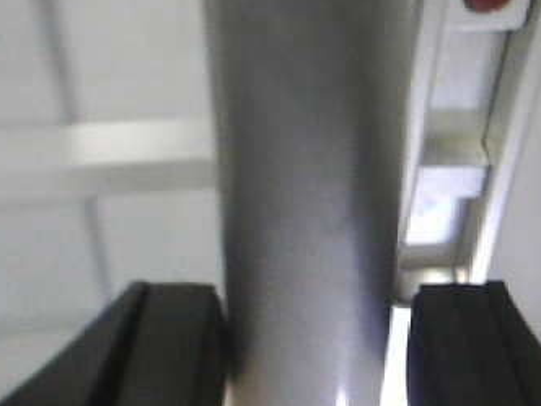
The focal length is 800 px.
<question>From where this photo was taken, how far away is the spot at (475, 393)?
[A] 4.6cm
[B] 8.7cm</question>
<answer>[B]</answer>
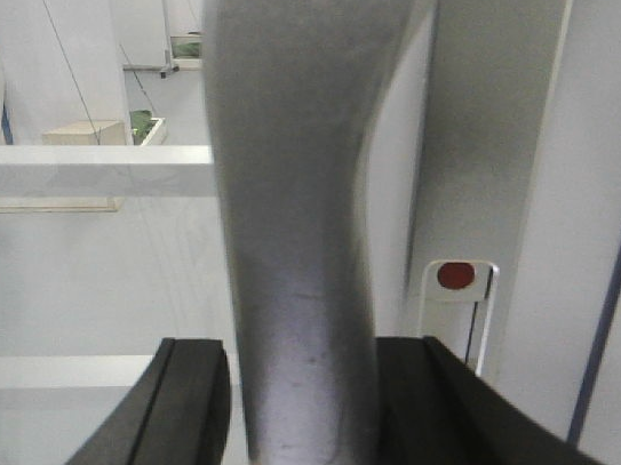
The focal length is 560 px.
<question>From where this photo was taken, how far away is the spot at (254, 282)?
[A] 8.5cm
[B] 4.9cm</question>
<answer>[A]</answer>
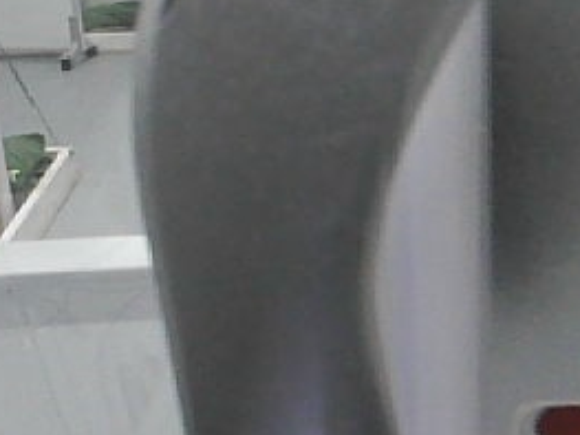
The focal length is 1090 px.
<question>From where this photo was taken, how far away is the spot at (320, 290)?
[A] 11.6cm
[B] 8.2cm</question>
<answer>[B]</answer>
